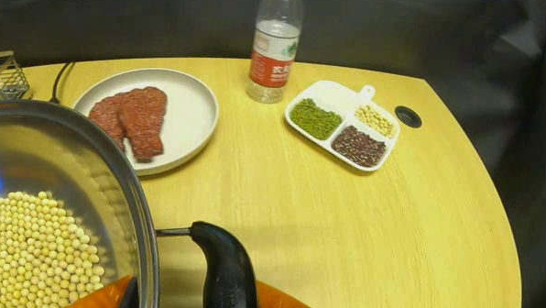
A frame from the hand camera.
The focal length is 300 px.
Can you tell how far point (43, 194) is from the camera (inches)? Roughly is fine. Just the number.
7

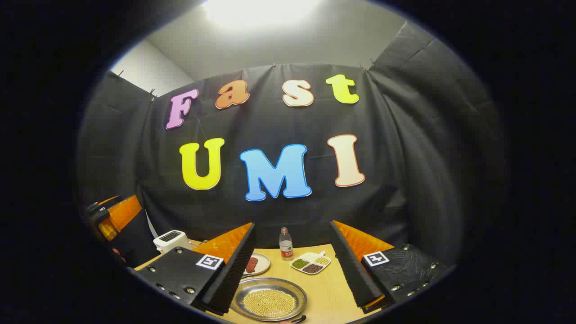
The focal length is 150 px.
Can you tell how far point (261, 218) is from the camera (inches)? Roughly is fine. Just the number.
28

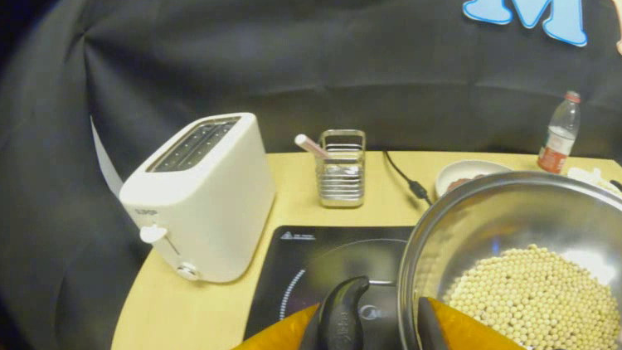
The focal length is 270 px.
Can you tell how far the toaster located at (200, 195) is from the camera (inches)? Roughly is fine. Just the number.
10

